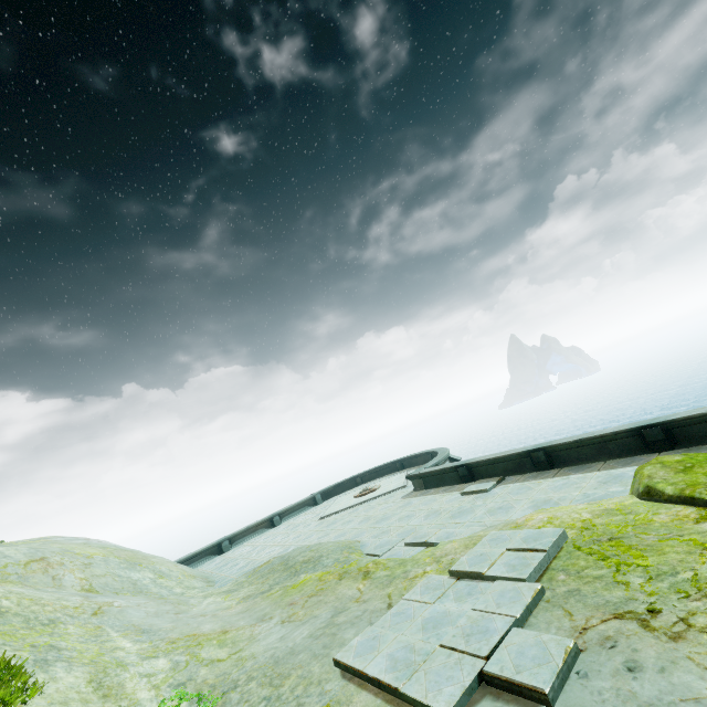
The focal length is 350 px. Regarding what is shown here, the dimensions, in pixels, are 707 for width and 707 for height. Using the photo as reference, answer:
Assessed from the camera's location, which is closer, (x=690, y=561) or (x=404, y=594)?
(x=690, y=561)

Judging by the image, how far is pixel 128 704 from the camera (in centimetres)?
575

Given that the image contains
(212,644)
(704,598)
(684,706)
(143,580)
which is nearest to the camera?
(684,706)

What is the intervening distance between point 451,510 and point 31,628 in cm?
1169

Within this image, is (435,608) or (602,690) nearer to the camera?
(602,690)

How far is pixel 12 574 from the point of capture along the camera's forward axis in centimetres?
1180

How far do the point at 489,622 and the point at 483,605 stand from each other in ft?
1.44

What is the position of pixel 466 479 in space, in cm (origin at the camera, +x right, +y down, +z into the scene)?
(511, 571, 1595)

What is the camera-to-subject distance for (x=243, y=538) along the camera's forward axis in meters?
23.9

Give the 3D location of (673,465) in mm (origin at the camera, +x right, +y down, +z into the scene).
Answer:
(6474, 2270, 7156)

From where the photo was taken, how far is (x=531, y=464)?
541 inches

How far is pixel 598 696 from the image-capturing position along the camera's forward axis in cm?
342

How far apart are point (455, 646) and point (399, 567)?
3.85m

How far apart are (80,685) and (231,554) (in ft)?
56.7

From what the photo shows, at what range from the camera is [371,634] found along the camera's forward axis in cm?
566

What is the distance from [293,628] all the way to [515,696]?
5.03 m

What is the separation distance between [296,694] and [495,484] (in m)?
10.7

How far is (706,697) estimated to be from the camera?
119 inches

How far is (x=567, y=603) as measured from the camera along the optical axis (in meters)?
4.82

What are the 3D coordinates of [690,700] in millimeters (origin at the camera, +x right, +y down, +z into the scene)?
(2914, 3000, 3053)

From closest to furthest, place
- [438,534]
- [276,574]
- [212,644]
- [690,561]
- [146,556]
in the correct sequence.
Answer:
[690,561], [212,644], [438,534], [276,574], [146,556]

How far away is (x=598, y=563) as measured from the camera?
5391 mm
